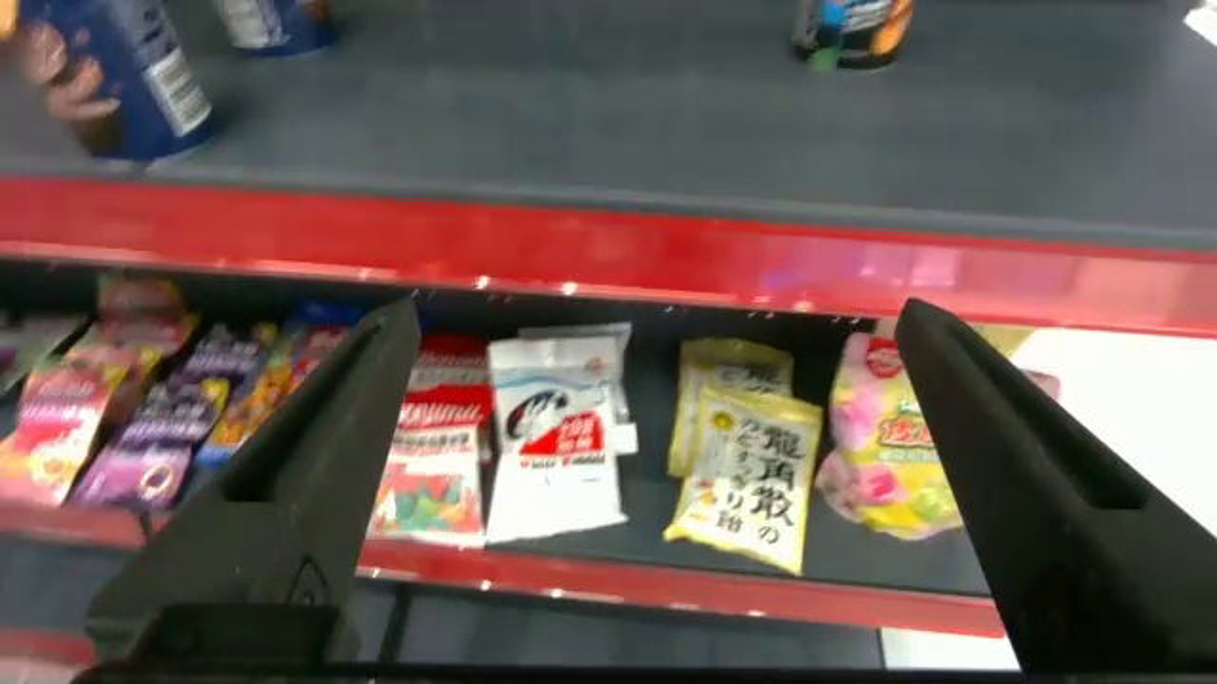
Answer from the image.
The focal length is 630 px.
Judging by the image, how wide do you think the pale snack bag at column 746, row 493 is? No need to be exact.
118 mm

Looking at this photo, what's the depth of the pale snack bag at column 746, row 493? No need to be exact.
636 mm

Camera-to-can at column 99, row 50 range? No need to be exact.
286 mm

Estimate the real-world distance between the can at column 99, row 50 and the pale snack bag at column 746, row 493. No need to be exact.
582 mm

